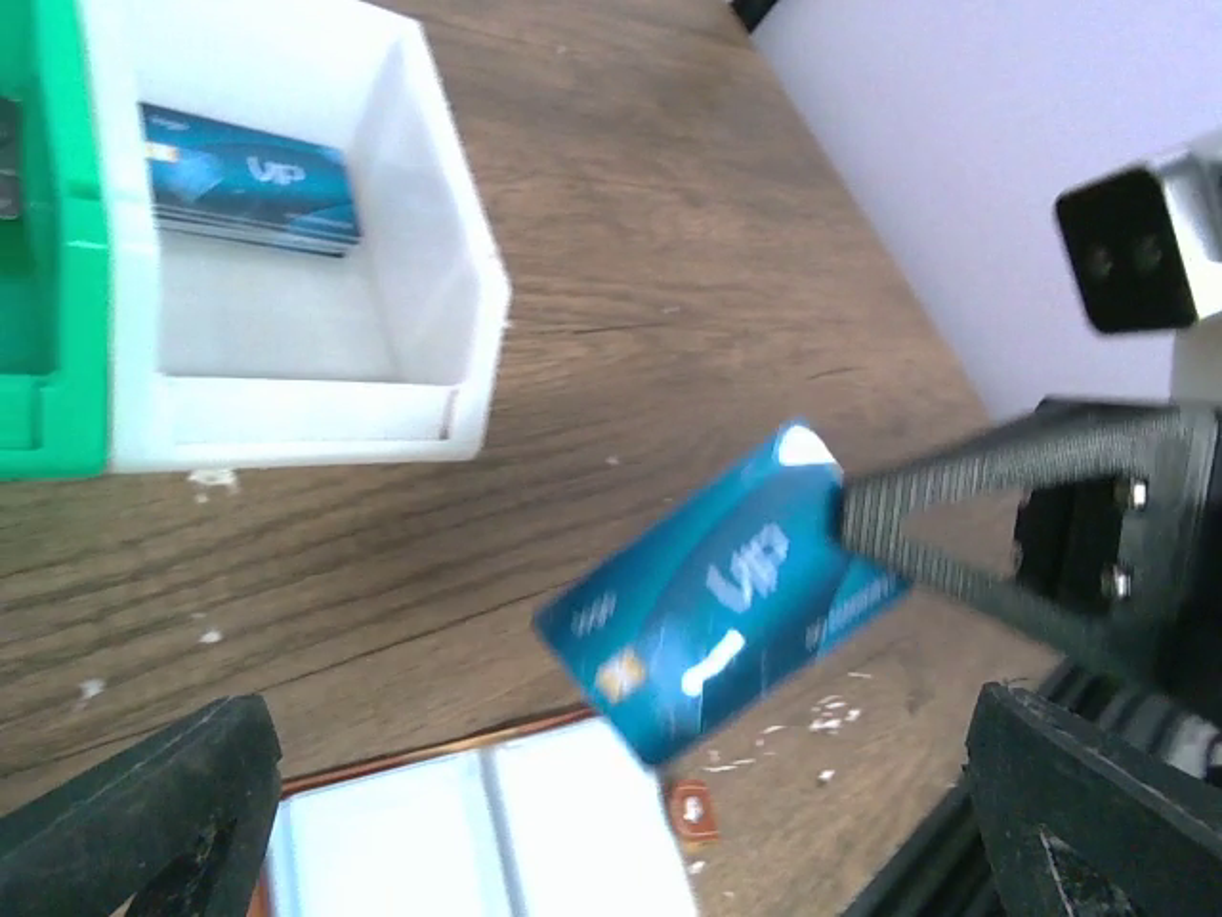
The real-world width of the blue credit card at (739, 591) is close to 4.9 centimeters.
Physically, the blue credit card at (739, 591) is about 7.6 centimeters in length.
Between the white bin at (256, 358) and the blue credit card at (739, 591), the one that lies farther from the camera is the white bin.
